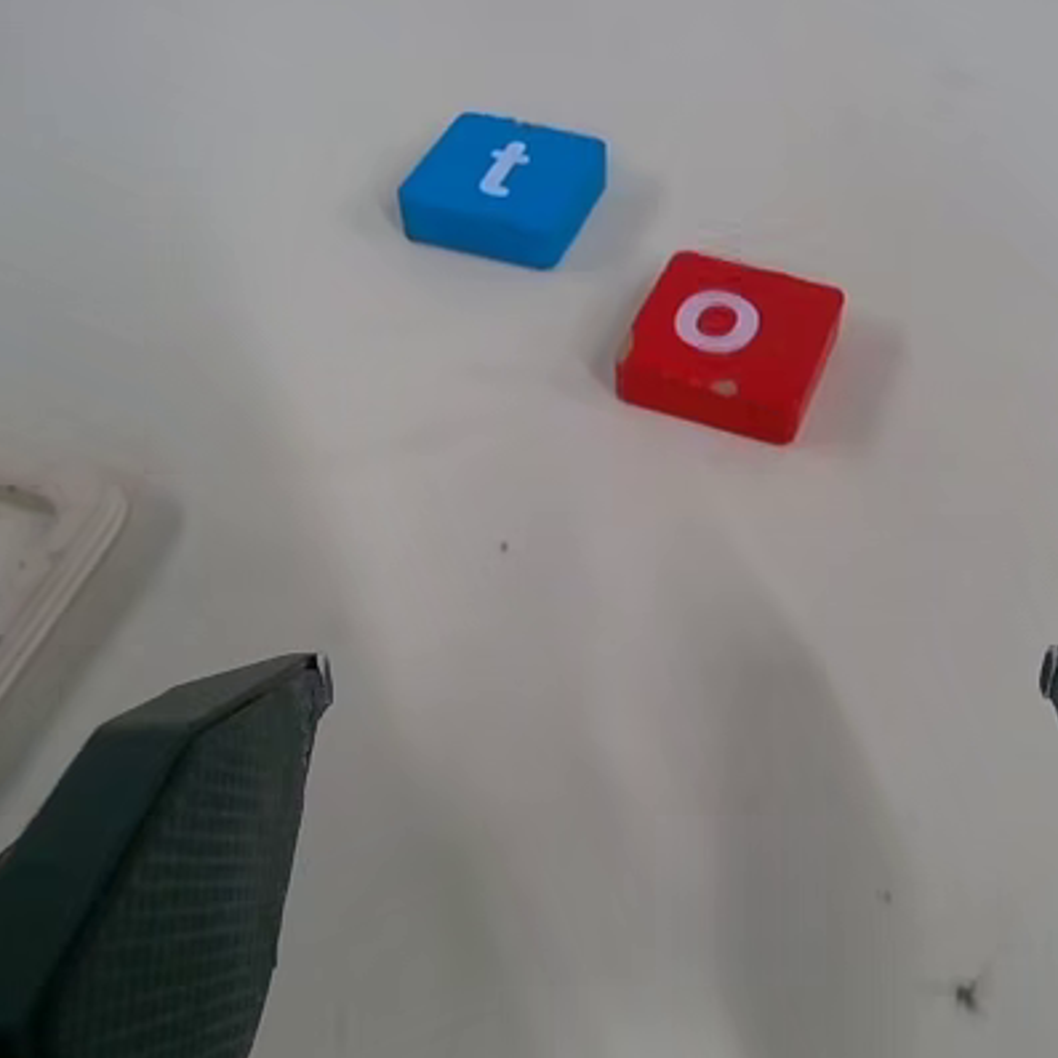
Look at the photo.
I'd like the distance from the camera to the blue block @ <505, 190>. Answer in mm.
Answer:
I'd say 196 mm.
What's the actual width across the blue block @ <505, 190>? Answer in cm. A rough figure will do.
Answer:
3 cm wide.
